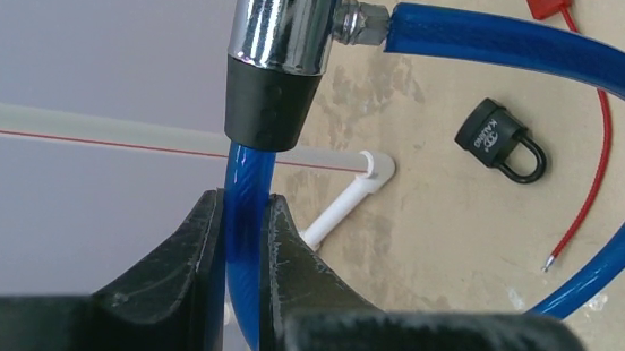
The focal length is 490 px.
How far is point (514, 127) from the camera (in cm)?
46.2
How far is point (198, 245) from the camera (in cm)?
9.9
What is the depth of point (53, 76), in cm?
69.1
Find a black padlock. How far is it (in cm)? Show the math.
Position in the image: (489, 135)
Edge pixels: (489, 167), (521, 124)
Size in the image = sqrt((521 - 489)^2 + (167 - 124)^2) = 54 px
Physical size: about 5.0 cm
Depth = focal length * physical size / size in the image = 490 * 5.0 / 54 = 45.4 cm
